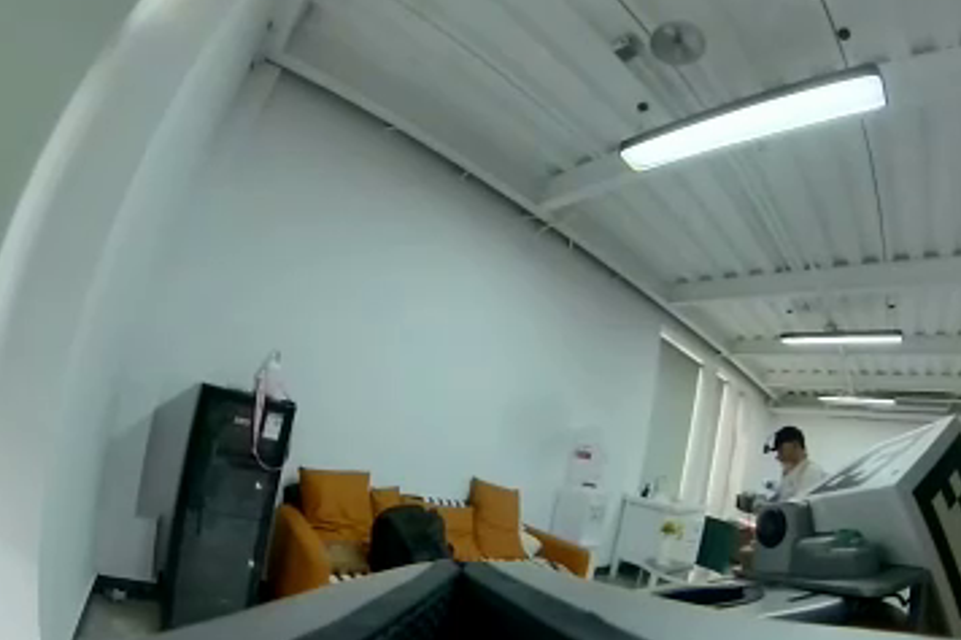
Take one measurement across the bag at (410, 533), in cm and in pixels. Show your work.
Real size ≈ 33.2 cm
Edge pixels: (370, 540), (447, 528)
Size in pixels = √((447 - 370)² + (540 - 528)²) = 78 px
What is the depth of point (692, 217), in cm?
247.2
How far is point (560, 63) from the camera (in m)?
1.612
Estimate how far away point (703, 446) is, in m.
4.452
